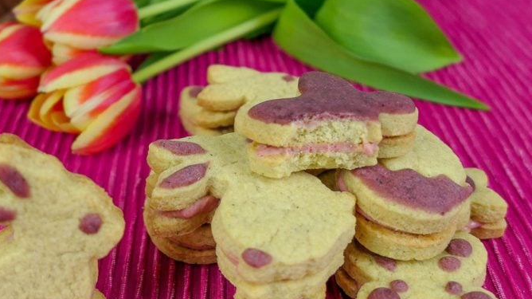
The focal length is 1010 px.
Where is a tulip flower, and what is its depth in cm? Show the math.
Pixel: (79, 17)
Endpoints: (17, 17), (138, 17)
Span in pixels = 138 - 17 = 121 px
Real span ~ 5.0 cm
Distance from the camera = focal length * real span / span in pixels = 1010 * 5.0 / 121 = 41.7 cm
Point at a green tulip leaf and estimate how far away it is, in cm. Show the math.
Pixel: (348, 64)
Endpoints: (278, 21), (487, 108)
Span in pixels = sqrt((487 - 278)**2 + (108 - 21)**2) = 226 px
Real span ~ 10.1 cm
Distance from the camera = focal length * real span / span in pixels = 1010 * 10.1 / 226 = 45.1 cm
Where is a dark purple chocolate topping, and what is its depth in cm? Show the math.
Pixel: (330, 101)
Endpoints: (250, 109), (411, 100)
Span in pixels = sqrt((411 - 250)**2 + (109 - 100)**2) = 161 px
Real span ~ 5.2 cm
Distance from the camera = focal length * real span / span in pixels = 1010 * 5.2 / 161 = 32.6 cm
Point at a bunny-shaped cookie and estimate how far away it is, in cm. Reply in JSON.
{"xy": [33, 255], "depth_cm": 31.1}
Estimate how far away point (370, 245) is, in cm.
32.6
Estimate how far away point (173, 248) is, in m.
0.353
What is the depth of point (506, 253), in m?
0.364
